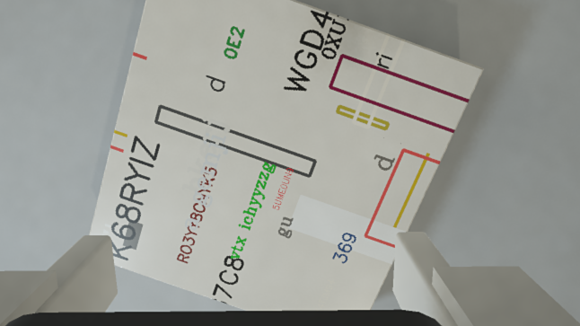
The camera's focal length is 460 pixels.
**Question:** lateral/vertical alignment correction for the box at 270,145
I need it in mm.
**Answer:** Correction is 3 mm right and 20 mm up.

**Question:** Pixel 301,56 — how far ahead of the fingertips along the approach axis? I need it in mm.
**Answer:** 75 mm along the approach axis.

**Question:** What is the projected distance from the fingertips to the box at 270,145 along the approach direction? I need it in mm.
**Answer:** The box at 270,145 is 77 mm ahead.

